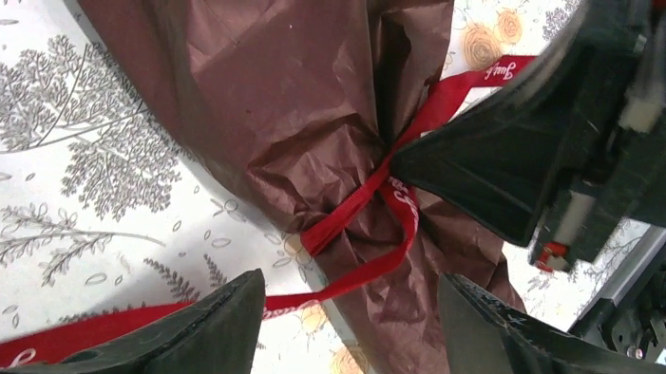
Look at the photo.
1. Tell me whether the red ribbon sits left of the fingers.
yes
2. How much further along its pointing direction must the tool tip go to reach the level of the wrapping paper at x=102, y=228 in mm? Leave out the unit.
44
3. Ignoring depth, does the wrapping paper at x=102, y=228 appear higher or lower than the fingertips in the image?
higher
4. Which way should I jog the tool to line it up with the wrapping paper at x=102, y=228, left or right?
left
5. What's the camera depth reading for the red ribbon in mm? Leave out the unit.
179
